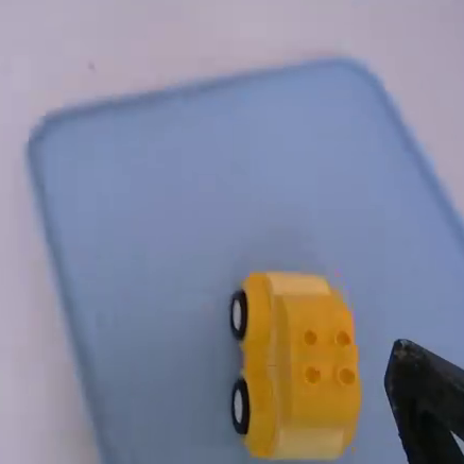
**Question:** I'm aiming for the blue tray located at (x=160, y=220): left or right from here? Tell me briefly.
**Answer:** Left.

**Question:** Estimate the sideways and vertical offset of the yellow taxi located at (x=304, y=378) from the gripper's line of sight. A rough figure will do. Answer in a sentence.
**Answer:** Go 0.05 m right and 0.06 m down.

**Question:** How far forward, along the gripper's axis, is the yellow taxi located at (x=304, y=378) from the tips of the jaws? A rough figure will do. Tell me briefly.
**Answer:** 0.06 m more.

